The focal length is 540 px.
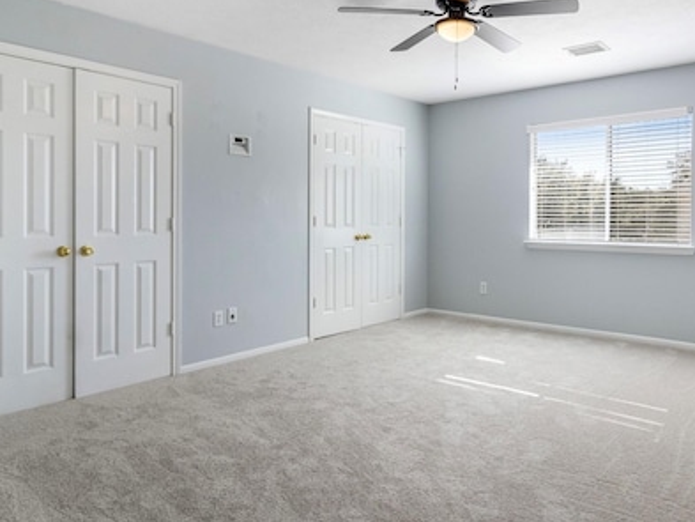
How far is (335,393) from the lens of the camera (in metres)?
3.77

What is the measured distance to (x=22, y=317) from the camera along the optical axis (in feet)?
12.1

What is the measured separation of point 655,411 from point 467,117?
3.90m

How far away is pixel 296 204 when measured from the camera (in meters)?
5.12

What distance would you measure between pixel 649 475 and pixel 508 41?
8.28 feet

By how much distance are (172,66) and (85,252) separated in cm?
151

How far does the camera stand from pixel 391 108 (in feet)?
19.5

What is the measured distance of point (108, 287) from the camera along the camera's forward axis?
4054 millimetres

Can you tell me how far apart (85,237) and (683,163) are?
4822 mm

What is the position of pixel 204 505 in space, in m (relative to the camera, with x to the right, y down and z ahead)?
(-0.58, 1.01, 2.44)

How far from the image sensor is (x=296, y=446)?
9.71 ft

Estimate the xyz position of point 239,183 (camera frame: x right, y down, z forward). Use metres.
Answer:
(-0.88, -0.67, 4.70)

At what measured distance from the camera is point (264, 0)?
11.2ft

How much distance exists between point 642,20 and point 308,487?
3523mm

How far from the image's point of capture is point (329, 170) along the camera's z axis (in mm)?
5400

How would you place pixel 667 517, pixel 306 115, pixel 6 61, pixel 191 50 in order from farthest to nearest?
1. pixel 306 115
2. pixel 191 50
3. pixel 6 61
4. pixel 667 517

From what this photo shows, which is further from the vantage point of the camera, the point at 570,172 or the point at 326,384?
the point at 570,172

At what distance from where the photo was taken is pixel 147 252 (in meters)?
4.21

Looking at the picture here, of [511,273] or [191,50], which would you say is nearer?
[191,50]

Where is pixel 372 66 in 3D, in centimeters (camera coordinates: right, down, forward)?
(23, -175, 476)

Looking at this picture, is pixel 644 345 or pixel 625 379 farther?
pixel 644 345

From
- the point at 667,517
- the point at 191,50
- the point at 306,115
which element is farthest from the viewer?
the point at 306,115

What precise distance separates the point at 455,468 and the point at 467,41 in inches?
117
